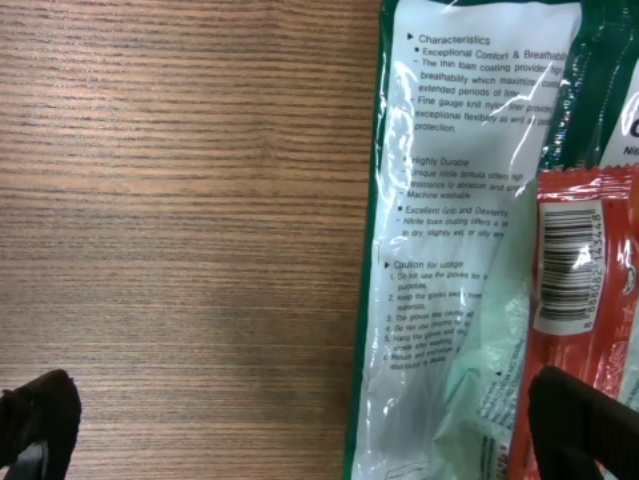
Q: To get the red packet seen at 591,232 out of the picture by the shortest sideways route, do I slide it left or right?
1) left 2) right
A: 2
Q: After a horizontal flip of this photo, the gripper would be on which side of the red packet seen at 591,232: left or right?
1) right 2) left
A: 1
